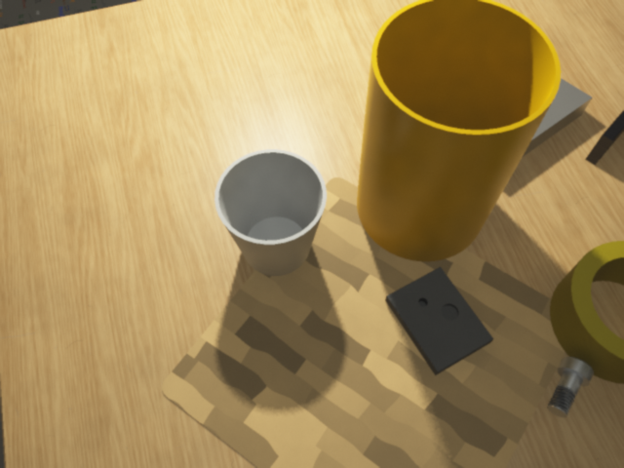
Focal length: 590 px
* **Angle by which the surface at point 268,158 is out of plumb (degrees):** 9 deg
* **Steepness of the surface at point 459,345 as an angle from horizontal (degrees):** 0 deg
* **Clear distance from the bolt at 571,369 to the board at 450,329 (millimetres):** 53 millimetres
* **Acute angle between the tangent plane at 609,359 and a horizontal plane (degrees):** 90 deg
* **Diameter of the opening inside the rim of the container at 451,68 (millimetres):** 118 millimetres
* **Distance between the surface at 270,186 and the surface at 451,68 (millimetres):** 179 millimetres
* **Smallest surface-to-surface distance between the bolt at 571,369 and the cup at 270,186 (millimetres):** 221 millimetres
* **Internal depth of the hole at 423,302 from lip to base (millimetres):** 8 millimetres
